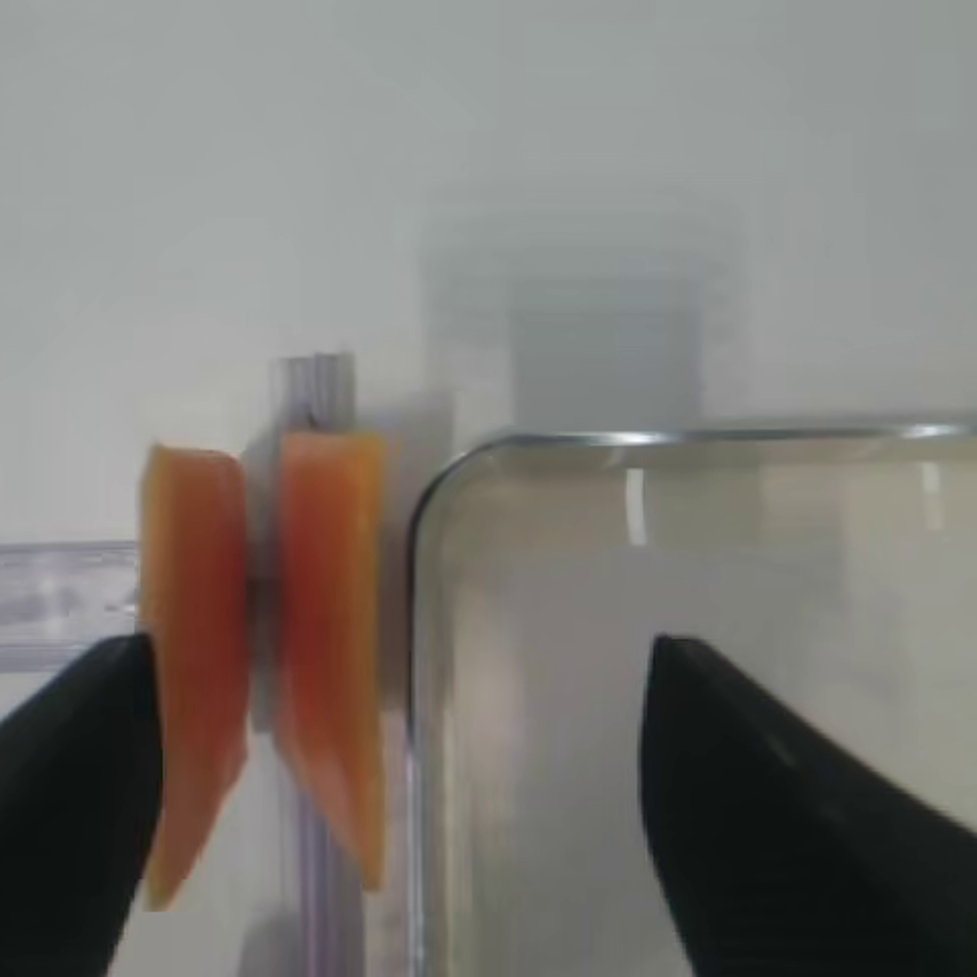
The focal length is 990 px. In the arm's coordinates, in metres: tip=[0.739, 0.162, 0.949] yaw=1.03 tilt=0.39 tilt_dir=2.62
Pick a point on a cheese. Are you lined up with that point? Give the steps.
Cheese: pixel (330, 631)
Where the gripper would land: (398, 551)
Gap right in the image ~ -0.015 m
Gap up in the image ~ -0.009 m
Image right, in the arm's axes = (cos(yaw), sin(yaw)) = (cos(1.03), sin(1.03)) = (0.515, 0.857)
Image up, in the arm's axes = (-sin(yaw), cos(yaw)) = (-0.857, 0.515)
Move = gap right * image right + gap up * image up = -0.015 * (0.515, 0.857) + (-0.009) * (-0.857, 0.515) = (0.000, -0.017) m
New position = tip + move = (0.739, 0.162) + (0.000, -0.017) = (0.739, 0.145) m
Length of the move = sqrt(0.000**2 + (-0.017)**2) = 0.017 m
Lined up (within 0.02 m)? 0.017 < 0.02, so yes
